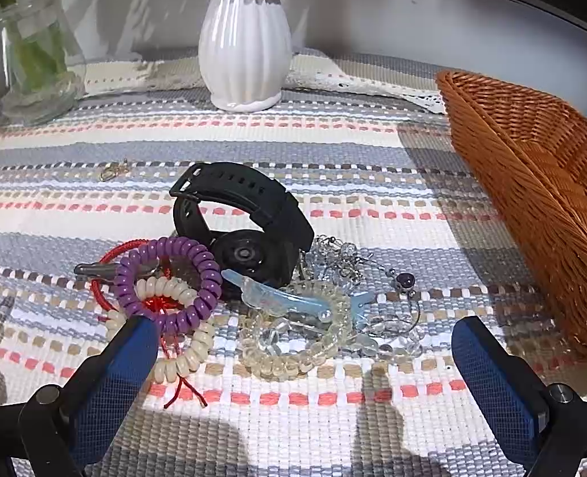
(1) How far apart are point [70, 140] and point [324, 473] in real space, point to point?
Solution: Best guess: 35.4 cm.
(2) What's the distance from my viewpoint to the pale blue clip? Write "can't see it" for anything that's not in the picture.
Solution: 16.4 cm or so.
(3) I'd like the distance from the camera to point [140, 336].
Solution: Close to 9.5 cm.
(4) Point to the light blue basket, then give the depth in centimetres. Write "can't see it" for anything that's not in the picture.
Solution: can't see it
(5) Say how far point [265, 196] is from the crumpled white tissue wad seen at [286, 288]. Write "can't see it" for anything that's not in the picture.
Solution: can't see it
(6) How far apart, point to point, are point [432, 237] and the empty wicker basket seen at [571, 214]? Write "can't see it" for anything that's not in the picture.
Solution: I get 9.6 cm.
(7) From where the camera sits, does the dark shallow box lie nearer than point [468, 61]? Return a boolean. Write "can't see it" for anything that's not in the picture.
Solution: can't see it
